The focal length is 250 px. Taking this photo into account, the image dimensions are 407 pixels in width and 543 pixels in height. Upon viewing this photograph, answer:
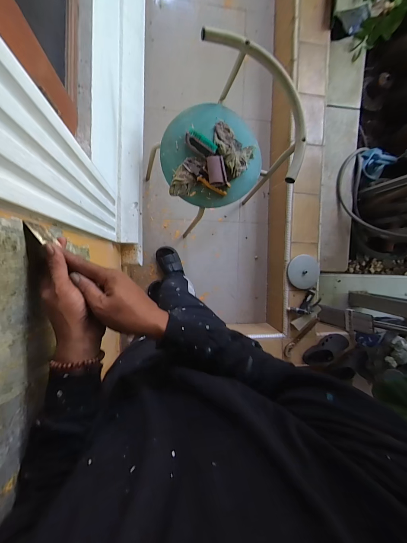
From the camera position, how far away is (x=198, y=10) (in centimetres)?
128.8

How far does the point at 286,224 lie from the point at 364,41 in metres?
1.016

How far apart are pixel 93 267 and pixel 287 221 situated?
3.558 feet

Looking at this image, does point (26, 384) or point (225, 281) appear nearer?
point (26, 384)

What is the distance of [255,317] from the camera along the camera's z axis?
142.7cm

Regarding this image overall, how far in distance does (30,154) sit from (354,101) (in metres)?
1.604

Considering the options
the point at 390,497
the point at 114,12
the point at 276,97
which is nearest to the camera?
the point at 390,497

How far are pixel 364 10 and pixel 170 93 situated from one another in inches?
41.32

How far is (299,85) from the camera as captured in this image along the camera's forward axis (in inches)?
47.43

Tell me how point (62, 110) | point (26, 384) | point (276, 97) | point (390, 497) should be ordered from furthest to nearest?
1. point (276, 97)
2. point (62, 110)
3. point (26, 384)
4. point (390, 497)

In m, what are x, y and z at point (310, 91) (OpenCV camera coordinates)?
(0.505, -0.853, 1.187)

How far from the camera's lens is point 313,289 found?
1.239m

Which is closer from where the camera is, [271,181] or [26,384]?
[26,384]

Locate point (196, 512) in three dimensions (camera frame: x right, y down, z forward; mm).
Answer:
(-5, 180, 188)

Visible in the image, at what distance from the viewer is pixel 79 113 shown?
1.809 feet

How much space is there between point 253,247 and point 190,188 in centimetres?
61.9

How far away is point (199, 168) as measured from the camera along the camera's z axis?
3.020 ft

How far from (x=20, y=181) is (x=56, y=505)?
342 mm

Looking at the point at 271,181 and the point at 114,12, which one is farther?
the point at 271,181

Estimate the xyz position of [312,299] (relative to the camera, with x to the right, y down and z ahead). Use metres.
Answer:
(0.528, 0.134, 1.226)

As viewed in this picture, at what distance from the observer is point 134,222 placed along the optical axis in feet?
3.192

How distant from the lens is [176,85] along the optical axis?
1.301m

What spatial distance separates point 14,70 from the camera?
10.68 inches
